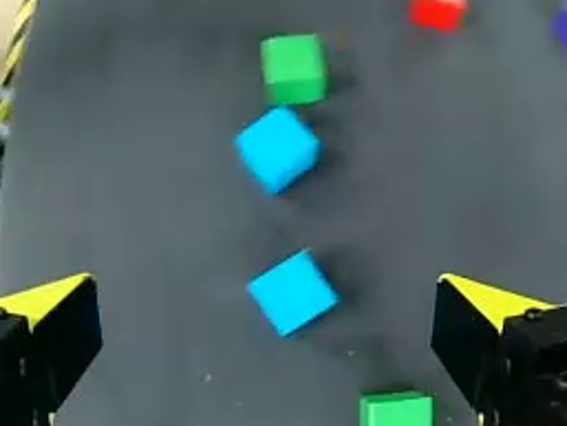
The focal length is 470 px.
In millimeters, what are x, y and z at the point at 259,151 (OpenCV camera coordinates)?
(-12, -32, 238)

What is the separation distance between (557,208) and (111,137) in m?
0.28

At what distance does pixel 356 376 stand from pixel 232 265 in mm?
89

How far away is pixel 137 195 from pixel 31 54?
0.467 feet

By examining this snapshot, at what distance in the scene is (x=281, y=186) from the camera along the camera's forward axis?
0.842ft

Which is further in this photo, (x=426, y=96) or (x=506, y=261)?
(x=426, y=96)

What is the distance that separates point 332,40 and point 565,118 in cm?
17.5

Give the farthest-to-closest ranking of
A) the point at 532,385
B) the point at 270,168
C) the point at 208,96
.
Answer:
the point at 208,96
the point at 270,168
the point at 532,385

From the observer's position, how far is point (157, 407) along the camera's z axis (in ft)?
0.75

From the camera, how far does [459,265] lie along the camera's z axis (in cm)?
25.2

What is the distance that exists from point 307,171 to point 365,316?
8.9 centimetres

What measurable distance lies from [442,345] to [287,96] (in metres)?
0.20

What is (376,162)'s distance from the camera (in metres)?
0.27

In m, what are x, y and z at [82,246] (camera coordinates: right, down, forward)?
(-0.114, 0.023, 0.251)

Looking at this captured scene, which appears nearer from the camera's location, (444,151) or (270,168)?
(270,168)

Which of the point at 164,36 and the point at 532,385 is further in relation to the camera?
the point at 164,36

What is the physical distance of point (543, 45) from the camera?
0.29 metres

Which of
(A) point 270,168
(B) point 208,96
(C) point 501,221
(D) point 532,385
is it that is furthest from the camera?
(B) point 208,96

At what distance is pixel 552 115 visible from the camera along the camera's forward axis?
0.28 meters

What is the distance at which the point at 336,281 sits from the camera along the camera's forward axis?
250 millimetres

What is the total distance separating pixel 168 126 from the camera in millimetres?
274

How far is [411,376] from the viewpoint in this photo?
0.771ft

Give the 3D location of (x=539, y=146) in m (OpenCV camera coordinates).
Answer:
(0.168, -0.037, 0.273)
